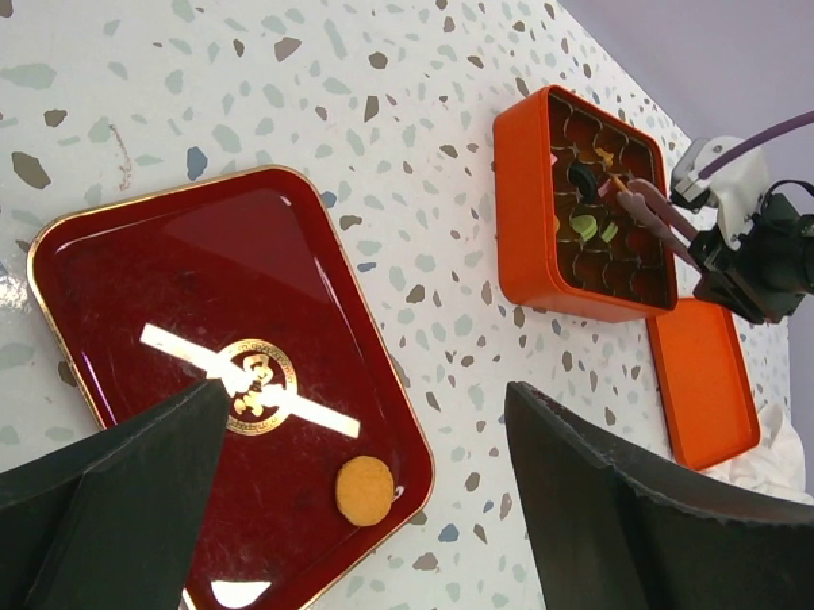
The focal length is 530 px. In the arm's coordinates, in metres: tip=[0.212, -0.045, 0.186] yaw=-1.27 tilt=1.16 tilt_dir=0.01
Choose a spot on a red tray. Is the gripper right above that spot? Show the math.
Red tray: pixel (225, 261)
Going straight down, the gripper lands at: (200, 410)
Gap right in the image ≈ 0.007 m
Gap up in the image ≈ 0.088 m
Image right, in the arm's axes = (cos(yaw), sin(yaw)) = (cos(-1.27), sin(-1.27)) = (0.296, -0.955)
Image up, in the arm's axes = (-sin(yaw), cos(yaw)) = (0.955, 0.296)
Move = gap right * image right + gap up * image up = 0.007 * (0.296, -0.955) + 0.088 * (0.955, 0.296) = (0.086, 0.019) m
New position = tip + move = (0.212, -0.045) + (0.086, 0.019) = (0.298, -0.026) m
Length of the move = sqrt(0.086^2 + 0.019^2) = 0.088 m
Lined up (within 0.02 m)? 0.088 >= 0.02, so no
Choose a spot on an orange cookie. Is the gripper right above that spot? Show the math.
Orange cookie: pixel (365, 483)
Going straight down, the gripper lands at: (200, 410)
Gap right in the image ≈ 0.103 m
Gap up in the image ≈ -0.043 m
Image right, in the arm's axes = (cos(yaw), sin(yaw)) = (cos(-1.27), sin(-1.27)) = (0.296, -0.955)
Image up, in the arm's axes = (-sin(yaw), cos(yaw)) = (0.955, 0.296)
Move = gap right * image right + gap up * image up = 0.103 * (0.296, -0.955) + (-0.043) * (0.955, 0.296) = (-0.011, -0.111) m
New position = tip + move = (0.212, -0.045) + (-0.011, -0.111) = (0.201, -0.156) m
Length of the move = sqrt((-0.011)^2 + (-0.111)^2) = 0.112 m
Lined up (within 0.02 m)? 0.112 >= 0.02, so no
